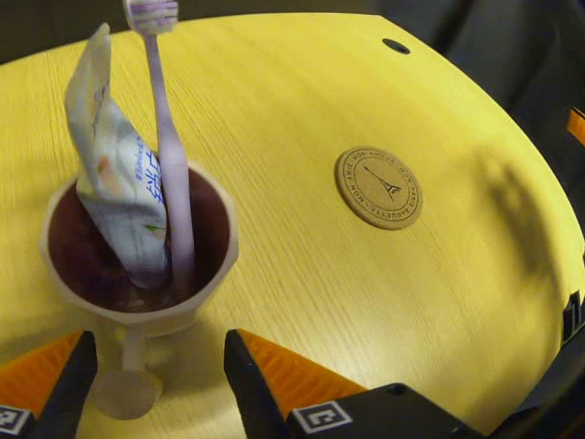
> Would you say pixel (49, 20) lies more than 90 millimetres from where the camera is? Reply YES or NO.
YES
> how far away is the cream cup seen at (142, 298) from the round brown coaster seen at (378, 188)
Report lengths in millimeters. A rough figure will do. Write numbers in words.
Two hundred twenty-one millimetres
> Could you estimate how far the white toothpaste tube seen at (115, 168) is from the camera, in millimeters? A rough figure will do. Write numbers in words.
Ninety-five millimetres
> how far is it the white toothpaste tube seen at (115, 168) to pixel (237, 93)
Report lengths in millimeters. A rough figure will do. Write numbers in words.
Two hundred thirty-two millimetres
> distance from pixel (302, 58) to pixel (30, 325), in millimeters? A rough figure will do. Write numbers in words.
Four hundred twenty-two millimetres
